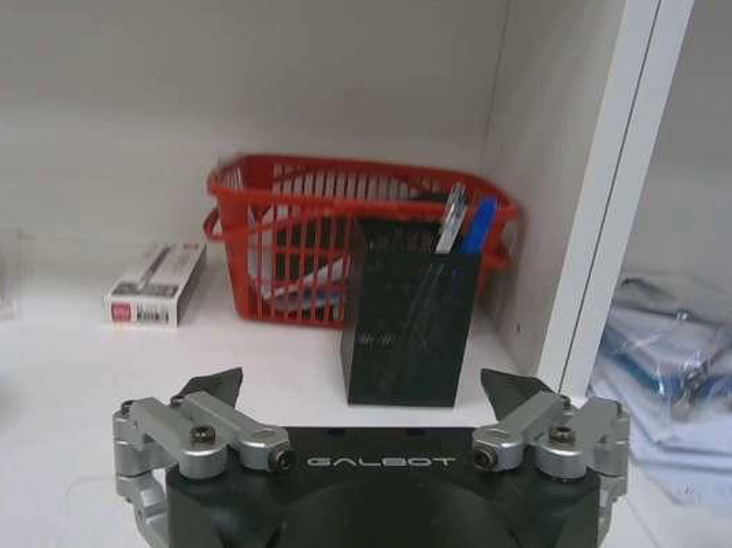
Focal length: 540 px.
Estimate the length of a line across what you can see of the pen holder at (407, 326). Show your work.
Physical size ≈ 12.6 cm
Edge pixels: (398, 406), (419, 223)
Size in the image = √((419 − 398)² + (406 − 223)²) = 184 px
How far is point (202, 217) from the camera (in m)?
0.585
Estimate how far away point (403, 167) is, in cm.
55.3
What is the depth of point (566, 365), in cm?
37.3
